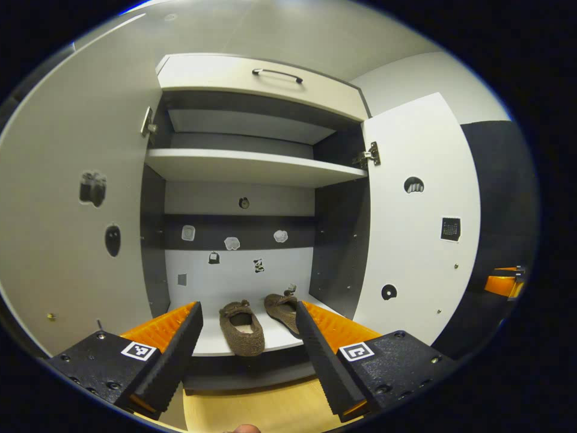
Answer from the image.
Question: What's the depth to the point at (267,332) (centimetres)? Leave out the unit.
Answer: 40.7

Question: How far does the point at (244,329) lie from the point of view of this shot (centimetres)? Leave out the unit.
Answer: 34.3

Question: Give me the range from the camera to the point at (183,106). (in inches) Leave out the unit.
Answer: 12.3

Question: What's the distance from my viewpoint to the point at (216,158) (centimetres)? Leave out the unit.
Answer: 31.1

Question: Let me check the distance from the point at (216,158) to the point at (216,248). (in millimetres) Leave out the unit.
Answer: 337

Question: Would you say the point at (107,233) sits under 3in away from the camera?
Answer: No

